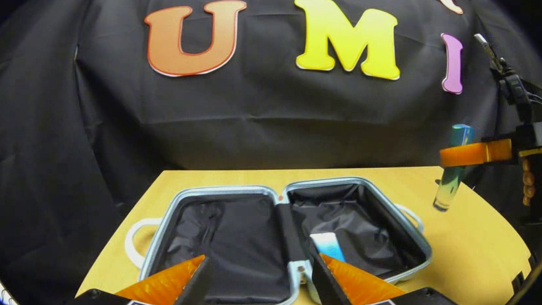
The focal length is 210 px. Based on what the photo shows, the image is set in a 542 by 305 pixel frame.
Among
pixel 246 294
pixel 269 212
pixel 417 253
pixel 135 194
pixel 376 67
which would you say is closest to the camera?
pixel 246 294

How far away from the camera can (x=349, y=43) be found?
516 mm

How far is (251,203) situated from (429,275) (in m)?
0.40

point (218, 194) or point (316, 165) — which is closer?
point (218, 194)

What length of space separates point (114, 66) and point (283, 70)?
52.2 cm

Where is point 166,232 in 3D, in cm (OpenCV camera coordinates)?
(-17.5, 14.7, 29.8)

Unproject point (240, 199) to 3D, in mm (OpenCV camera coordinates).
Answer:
(-64, 112, 428)

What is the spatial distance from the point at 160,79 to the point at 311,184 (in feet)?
1.75

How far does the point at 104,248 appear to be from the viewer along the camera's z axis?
271 millimetres

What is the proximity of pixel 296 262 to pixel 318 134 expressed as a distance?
1.515 ft

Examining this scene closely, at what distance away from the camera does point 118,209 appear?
61.5cm

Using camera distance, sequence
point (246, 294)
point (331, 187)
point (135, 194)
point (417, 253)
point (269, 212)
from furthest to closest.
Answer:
point (135, 194) > point (331, 187) > point (269, 212) > point (417, 253) > point (246, 294)

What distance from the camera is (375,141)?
64.7 cm

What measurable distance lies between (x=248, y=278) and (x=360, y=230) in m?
0.26

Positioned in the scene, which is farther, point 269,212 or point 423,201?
point 423,201

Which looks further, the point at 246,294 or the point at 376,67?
the point at 376,67

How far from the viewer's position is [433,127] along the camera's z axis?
636mm

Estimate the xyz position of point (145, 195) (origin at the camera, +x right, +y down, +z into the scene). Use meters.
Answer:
(-0.334, 0.123, 0.475)

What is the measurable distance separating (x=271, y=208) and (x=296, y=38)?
51.1cm

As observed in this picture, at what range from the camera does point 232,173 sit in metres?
0.63

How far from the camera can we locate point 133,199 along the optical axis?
0.65 meters

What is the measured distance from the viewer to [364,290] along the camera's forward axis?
80 millimetres

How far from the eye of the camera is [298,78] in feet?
1.83
